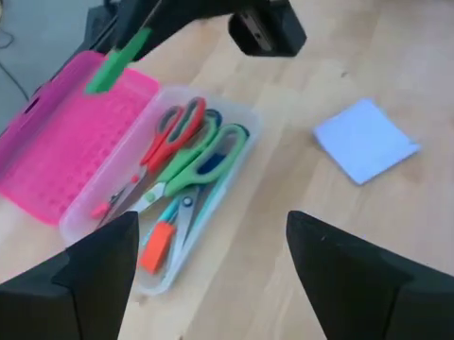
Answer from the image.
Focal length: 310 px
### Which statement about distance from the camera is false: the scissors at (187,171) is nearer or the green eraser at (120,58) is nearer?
the scissors is nearer

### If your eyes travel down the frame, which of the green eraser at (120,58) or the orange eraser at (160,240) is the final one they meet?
the orange eraser

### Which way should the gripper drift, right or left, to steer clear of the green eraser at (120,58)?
right

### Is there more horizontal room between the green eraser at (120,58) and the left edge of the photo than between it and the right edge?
no

